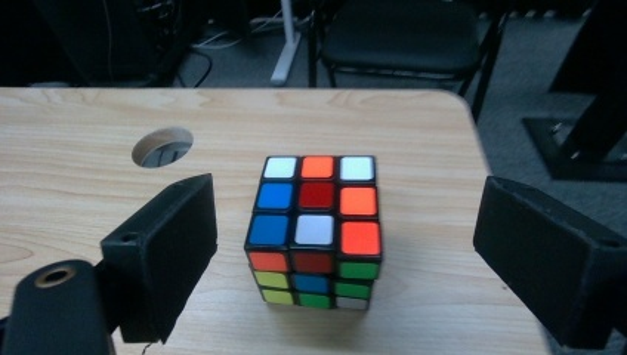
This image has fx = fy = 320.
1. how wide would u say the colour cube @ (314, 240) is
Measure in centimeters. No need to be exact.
5 centimeters
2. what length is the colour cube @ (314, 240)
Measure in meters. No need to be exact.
0.08 meters
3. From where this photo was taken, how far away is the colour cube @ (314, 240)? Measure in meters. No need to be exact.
0.13 meters
